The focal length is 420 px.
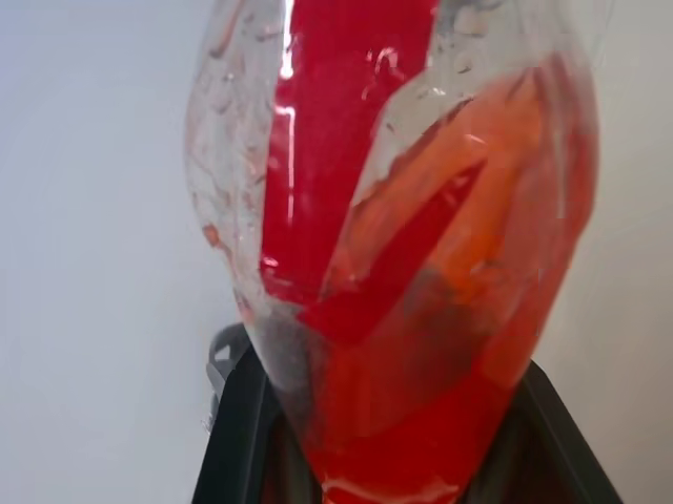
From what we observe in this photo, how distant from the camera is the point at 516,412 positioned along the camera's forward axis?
0.07 meters

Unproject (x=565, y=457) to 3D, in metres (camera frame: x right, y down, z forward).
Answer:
(0.033, 0.029, 0.059)

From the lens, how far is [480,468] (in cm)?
6.6

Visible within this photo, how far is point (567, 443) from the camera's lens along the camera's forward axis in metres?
0.06

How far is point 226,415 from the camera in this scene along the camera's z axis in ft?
0.21

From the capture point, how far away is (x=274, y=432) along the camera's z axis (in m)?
0.06

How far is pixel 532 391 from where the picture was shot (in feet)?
0.23

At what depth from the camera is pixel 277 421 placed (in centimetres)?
6.1

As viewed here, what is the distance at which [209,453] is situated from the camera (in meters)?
0.06

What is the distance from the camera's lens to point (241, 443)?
59 millimetres
